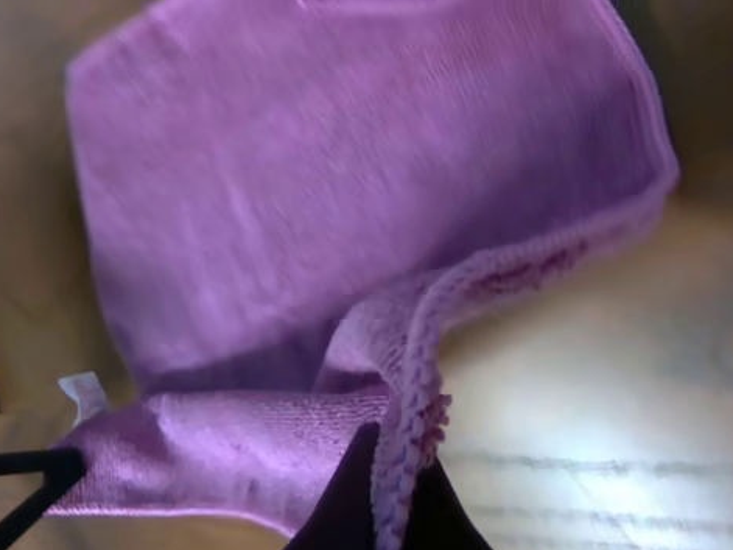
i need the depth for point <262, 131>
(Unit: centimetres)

Approximately 21.8 cm.

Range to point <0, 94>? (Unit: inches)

Estimated at 13.8 in.

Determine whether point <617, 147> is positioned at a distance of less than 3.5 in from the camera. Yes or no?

No

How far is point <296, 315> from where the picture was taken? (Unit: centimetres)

22.2 cm or so.

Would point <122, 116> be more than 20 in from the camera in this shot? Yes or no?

No

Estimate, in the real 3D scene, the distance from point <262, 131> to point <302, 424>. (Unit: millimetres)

Looks like 123 mm.

